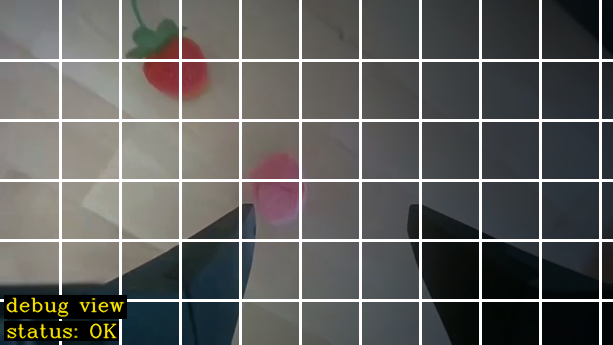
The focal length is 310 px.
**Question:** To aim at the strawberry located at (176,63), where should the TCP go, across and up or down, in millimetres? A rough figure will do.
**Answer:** Left: 70 mm / up: 53 mm

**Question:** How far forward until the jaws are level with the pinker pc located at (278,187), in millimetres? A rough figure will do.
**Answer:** 46 mm

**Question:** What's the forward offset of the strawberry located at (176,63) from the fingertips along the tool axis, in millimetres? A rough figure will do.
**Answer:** 55 mm

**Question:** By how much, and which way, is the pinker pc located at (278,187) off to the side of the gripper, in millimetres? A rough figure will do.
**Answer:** Left: 24 mm

